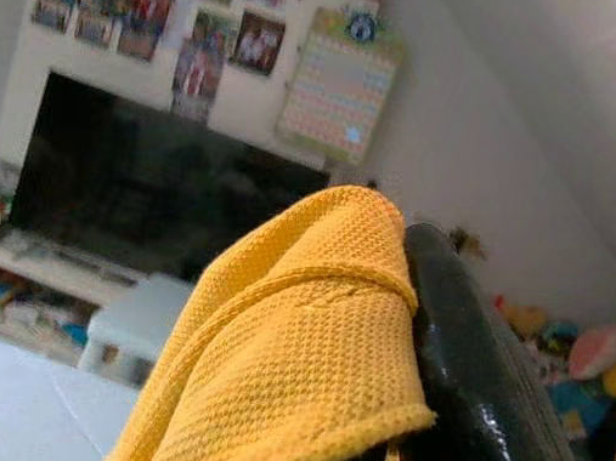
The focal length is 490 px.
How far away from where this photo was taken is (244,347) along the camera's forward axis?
6.5cm

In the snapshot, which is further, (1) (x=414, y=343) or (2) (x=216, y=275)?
(2) (x=216, y=275)

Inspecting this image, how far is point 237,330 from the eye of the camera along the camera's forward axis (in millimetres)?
68

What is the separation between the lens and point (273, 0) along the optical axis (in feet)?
5.08

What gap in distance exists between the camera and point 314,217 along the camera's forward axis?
0.301 feet

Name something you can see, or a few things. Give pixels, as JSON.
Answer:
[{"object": "dark TV", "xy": [154, 199]}]

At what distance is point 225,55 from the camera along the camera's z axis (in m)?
1.60

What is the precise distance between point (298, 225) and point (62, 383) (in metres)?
0.69

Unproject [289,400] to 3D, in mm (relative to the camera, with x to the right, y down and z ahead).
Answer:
(-2, 23, 66)

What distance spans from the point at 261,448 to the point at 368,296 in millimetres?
25

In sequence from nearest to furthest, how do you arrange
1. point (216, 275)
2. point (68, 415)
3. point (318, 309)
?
point (318, 309), point (216, 275), point (68, 415)

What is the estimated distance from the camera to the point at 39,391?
2.067ft

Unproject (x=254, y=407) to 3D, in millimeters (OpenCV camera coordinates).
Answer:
(-7, 24, 67)

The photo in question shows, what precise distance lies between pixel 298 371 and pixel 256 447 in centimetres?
1.2

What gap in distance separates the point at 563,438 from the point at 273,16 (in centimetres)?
165.4

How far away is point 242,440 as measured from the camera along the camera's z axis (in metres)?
0.07

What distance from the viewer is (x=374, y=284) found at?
0.07m

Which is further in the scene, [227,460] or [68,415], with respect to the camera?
[68,415]
